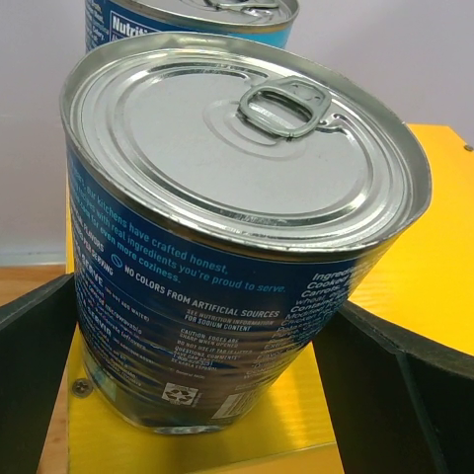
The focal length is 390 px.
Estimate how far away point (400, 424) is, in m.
0.081
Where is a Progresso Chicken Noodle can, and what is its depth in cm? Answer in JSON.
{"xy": [244, 183], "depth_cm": 7.3}
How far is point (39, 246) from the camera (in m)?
0.596
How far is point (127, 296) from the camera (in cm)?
8.2
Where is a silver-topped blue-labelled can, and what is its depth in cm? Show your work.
Location: (262, 20)
Edge pixels: (86, 25), (290, 25)
Apparent span = 290 − 86 = 204 px
Actual span ≈ 7.7 cm
Depth = focal length × actual span / apparent span = 390 × 7.7 / 204 = 14.7 cm
